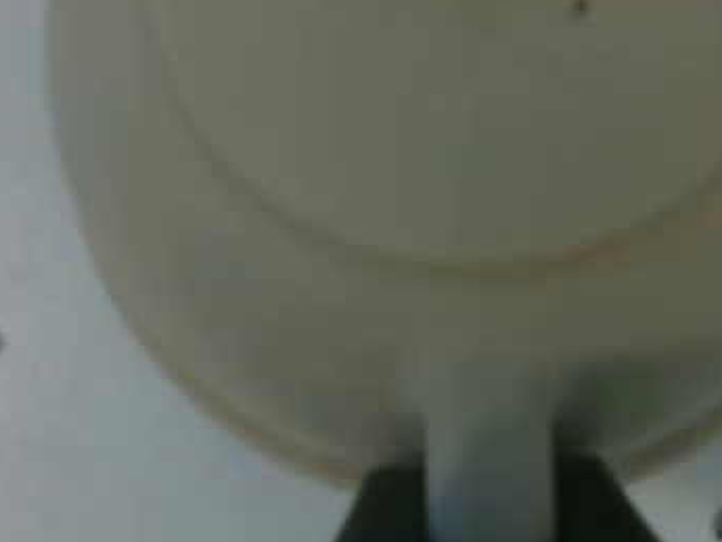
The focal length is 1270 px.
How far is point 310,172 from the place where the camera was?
5.89 inches

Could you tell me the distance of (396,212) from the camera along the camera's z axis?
0.15 metres

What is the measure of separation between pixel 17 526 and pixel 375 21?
9.7cm

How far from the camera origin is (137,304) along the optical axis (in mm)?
174

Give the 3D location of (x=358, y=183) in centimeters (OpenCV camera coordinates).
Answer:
(0.0, -1.0, 14.9)

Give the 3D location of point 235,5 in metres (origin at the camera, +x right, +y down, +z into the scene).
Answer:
(-0.015, -0.032, 0.151)

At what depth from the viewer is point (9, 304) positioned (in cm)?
19.2

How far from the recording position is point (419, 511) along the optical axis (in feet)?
0.35

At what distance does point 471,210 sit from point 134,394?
6.9cm

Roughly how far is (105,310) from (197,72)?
0.05m

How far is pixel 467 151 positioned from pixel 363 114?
0.043ft

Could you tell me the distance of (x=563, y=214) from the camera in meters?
0.15

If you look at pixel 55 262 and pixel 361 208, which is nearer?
pixel 361 208

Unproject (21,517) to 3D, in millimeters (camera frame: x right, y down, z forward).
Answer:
(-50, 36, 196)

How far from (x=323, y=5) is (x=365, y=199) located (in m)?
0.02

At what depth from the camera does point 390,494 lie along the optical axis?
109 millimetres

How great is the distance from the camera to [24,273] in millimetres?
191

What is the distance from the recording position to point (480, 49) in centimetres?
14.8

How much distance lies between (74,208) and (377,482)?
0.09 metres

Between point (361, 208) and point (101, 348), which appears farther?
point (101, 348)
